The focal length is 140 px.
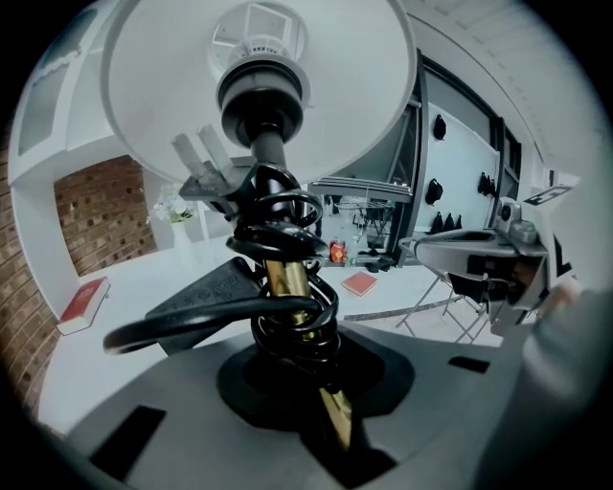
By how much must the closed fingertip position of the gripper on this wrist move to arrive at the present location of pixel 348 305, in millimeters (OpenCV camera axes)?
(278, 375, 872)

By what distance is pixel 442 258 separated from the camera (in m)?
0.117

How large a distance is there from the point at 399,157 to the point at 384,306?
1342mm

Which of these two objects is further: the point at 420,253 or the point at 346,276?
the point at 346,276

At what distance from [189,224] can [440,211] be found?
1.956m

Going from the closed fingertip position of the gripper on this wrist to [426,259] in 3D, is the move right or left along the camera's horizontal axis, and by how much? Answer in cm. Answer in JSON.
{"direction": "right", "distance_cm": 12.4}

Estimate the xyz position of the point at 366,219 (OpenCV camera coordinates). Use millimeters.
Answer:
(535, -251, 1273)

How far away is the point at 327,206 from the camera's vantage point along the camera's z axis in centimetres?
118.9

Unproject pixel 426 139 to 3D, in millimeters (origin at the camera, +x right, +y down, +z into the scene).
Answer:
(947, -865, 802)

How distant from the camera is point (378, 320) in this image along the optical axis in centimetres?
114.3

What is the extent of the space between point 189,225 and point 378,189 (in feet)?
3.908

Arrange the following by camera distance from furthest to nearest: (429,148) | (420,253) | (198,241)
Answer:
1. (429,148)
2. (198,241)
3. (420,253)

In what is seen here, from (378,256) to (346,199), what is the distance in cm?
68.3

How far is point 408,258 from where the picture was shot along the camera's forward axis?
1.314m

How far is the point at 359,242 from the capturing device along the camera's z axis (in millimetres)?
1376

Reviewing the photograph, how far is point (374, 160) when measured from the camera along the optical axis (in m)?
1.080

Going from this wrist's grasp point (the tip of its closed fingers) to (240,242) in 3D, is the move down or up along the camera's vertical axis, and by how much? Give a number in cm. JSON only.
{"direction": "up", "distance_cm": 5.6}

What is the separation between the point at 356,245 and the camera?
3.568 feet

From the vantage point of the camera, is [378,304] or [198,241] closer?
[198,241]

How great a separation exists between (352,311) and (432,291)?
2.995 ft

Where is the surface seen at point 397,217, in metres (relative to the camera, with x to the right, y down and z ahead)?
(0.842, -0.276, 1.239)

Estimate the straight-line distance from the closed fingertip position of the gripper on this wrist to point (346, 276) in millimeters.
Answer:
1093

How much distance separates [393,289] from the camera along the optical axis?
42.20 inches

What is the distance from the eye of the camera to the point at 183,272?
1.493 feet

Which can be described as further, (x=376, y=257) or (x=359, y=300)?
(x=376, y=257)

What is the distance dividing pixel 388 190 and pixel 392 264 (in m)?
0.682

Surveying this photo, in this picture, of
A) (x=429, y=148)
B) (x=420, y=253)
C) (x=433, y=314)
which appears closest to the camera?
(x=420, y=253)
